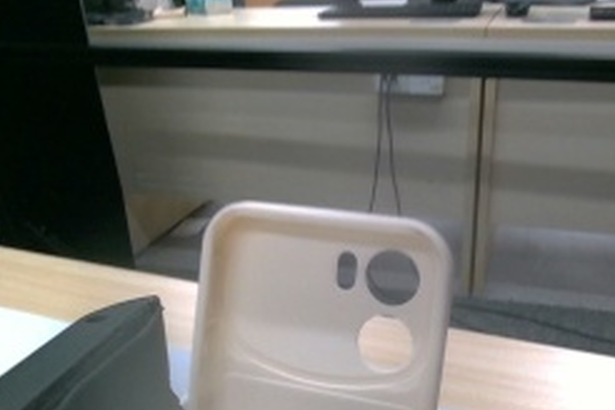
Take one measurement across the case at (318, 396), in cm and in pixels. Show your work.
Real size ≈ 8.2 cm
Edge pixels: (191, 389), (436, 404)
Apparent size = √((436 - 191)² + (404 - 389)²) = 245 px
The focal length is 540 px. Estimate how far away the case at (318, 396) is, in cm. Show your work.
Distance = focal length · real size / apparent size = 540 · 8.2 / 245 = 18.1 cm
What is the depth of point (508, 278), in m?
1.67
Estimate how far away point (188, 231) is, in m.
2.00
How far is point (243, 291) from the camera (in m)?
0.18
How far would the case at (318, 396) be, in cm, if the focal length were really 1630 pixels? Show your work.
Distance = focal length · real size / apparent size = 1630 · 8.2 / 245 = 54.6 cm
